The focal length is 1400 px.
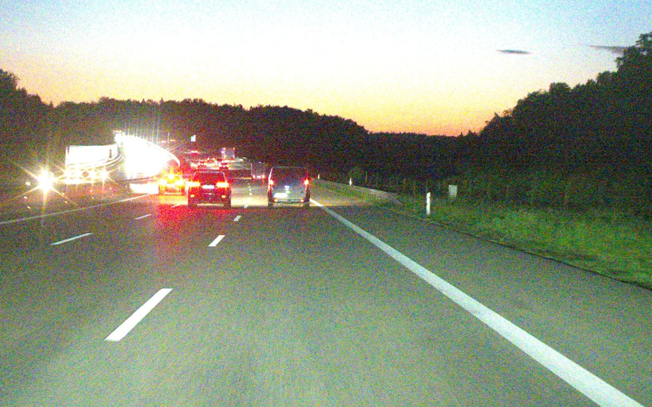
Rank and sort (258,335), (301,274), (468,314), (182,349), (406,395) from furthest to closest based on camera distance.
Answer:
(301,274) → (468,314) → (258,335) → (182,349) → (406,395)

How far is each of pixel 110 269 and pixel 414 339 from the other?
10643mm

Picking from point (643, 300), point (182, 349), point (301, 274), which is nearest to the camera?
point (182, 349)

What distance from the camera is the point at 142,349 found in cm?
1255

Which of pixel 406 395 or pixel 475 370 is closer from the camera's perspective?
pixel 406 395

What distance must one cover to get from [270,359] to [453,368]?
5.16 feet

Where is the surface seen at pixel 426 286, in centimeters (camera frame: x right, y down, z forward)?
(148, 122, 2064)

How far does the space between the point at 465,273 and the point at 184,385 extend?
44.4ft

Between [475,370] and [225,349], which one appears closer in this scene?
[475,370]

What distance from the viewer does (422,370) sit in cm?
1136

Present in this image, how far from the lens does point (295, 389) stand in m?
10.3

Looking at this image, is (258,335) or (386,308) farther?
(386,308)

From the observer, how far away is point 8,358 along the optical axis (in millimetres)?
11794

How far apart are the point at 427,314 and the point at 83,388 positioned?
6.80 m

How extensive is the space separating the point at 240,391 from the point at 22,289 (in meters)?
9.19

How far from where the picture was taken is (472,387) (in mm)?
10616

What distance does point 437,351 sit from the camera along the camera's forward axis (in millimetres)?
12675

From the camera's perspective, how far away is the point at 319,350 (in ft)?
41.6

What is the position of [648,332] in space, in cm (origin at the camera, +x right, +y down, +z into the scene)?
(336, 134, 1462)

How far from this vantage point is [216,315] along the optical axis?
51.8ft

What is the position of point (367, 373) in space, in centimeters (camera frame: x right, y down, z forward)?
(34, 137, 1133)

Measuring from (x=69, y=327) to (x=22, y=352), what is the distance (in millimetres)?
2095

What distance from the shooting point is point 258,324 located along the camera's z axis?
1477cm
